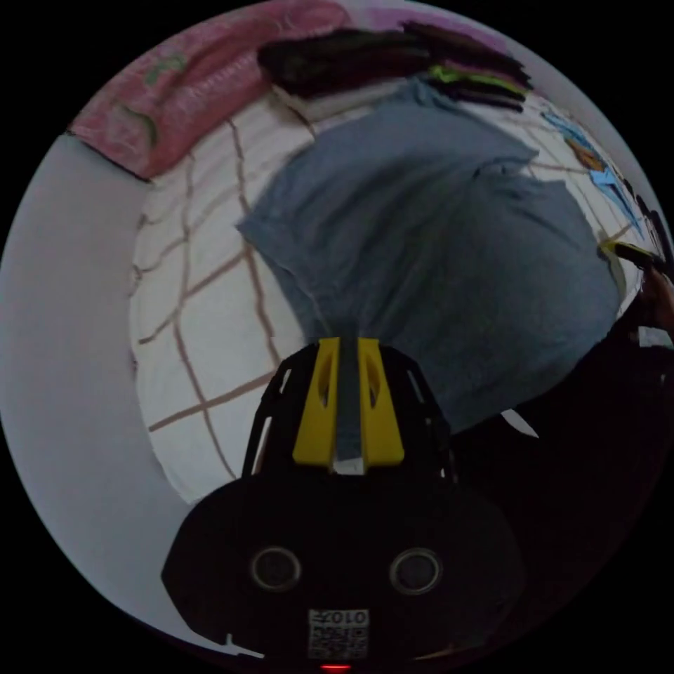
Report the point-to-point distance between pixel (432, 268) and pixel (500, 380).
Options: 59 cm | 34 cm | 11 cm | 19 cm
19 cm
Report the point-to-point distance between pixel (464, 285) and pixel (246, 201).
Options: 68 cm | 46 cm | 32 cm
46 cm
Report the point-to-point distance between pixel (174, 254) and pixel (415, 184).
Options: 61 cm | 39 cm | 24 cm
61 cm
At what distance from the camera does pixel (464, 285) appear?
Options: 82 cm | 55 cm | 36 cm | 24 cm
24 cm
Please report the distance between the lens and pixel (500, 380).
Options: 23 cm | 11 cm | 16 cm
23 cm
